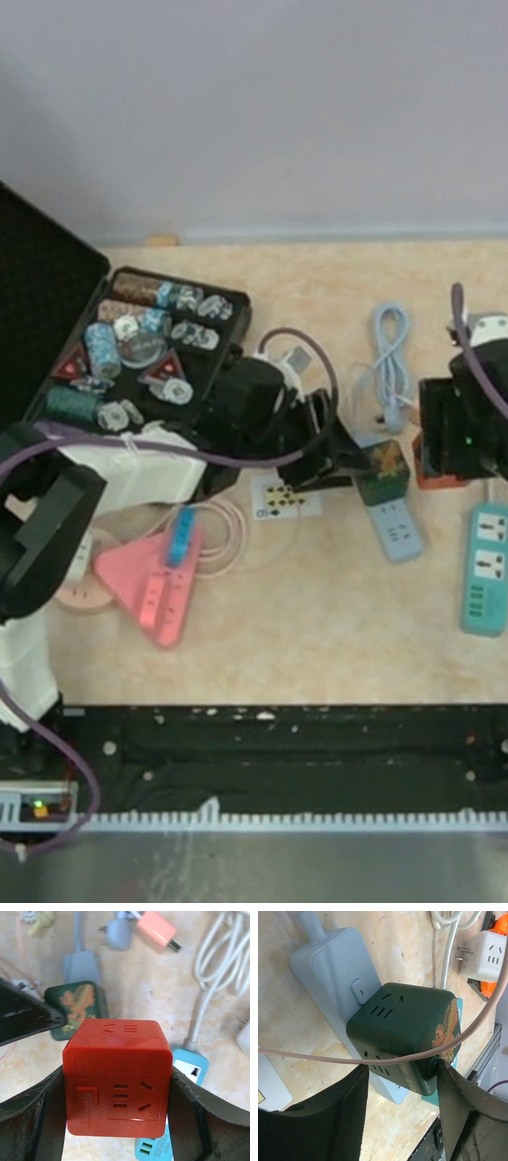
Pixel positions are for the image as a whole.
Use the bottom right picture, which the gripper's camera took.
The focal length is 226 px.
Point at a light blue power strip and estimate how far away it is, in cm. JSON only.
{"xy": [330, 973], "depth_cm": 13.4}
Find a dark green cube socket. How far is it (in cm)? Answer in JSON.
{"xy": [403, 1031], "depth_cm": 12.9}
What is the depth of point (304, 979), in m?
0.139
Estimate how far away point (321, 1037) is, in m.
0.172
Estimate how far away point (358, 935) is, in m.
0.144
